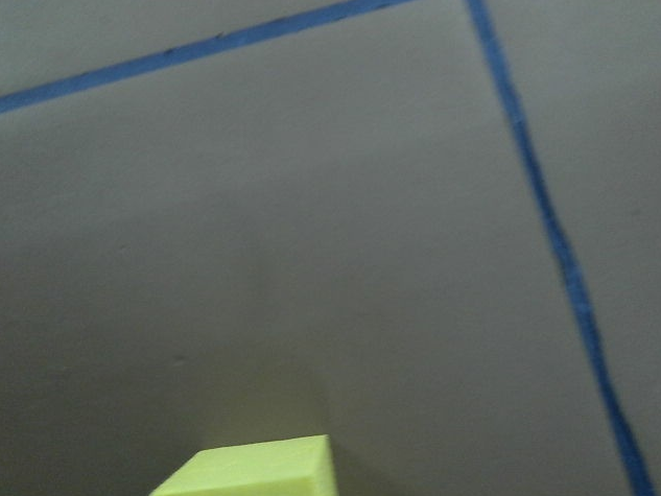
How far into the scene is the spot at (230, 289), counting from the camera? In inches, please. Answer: 9.6 in, roughly.
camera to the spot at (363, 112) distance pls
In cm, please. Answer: Maybe 25.1 cm.
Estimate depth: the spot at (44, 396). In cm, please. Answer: 24.4 cm or so.
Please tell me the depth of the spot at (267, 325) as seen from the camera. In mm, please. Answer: Looks like 241 mm.
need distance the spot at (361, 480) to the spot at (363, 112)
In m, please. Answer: About 0.181 m, straight-line.
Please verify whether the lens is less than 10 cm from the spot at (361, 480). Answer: no
